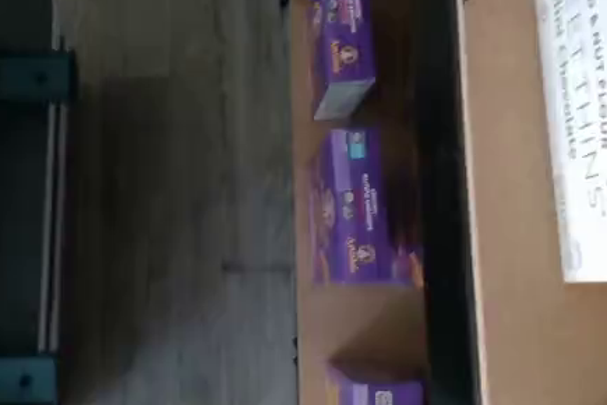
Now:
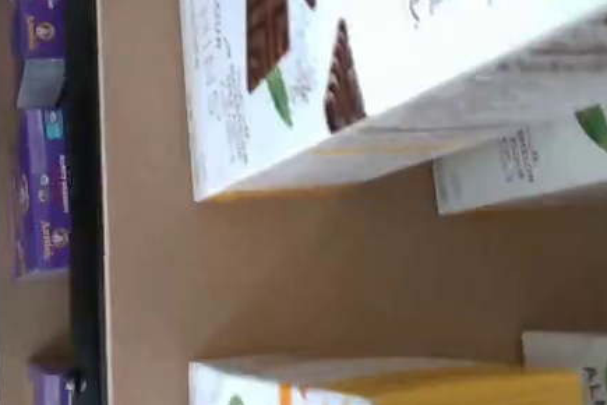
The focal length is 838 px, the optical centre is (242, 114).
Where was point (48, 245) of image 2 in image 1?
[353, 260]
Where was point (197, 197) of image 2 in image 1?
[568, 279]
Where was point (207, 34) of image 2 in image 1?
[587, 129]
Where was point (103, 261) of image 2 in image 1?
[475, 334]
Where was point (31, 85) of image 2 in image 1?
[330, 103]
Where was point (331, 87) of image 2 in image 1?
out of view
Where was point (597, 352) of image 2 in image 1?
out of view
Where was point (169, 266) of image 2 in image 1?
[540, 344]
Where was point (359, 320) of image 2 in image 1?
out of view
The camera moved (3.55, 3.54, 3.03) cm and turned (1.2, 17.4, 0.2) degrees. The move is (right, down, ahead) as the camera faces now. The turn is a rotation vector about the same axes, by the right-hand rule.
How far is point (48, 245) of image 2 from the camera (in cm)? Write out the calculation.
In image 1: (353, 260)
Lens distortion: small
Without the rotation = (353, 260) rotated by (-1.2, -17.4, -0.2) degrees = (97, 279)
Shift in x = 97 - 48 = 49 px
Pixels from centre = 97 - 242 = -145 px
Depth = (focal length * move right - pixels from centre * move ahead) / shift = (838 * 3.55 - (-145) * 3.03) / 49 = (2974.9 - (-439.35)) / 49 = 3414.25 / 49 = 69.7 cm
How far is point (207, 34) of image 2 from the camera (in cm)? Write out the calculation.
In image 1: (587, 129)
Lens distortion: small
Without the rotation = (587, 129) rotated by (-1.2, -17.4, -0.2) degrees = (315, 144)
Shift in y = 144 - 34 = 110 px
Pixels from centre = 144 - 114 = 30 px
Depth = (focal length * move down - pixels from centre * move ahead) / shift = (838 * 3.54 - 30 * 3.03) / 110 = (2966.52 - 90.9) / 110 = 2875.62 / 110 = 26.1 cm
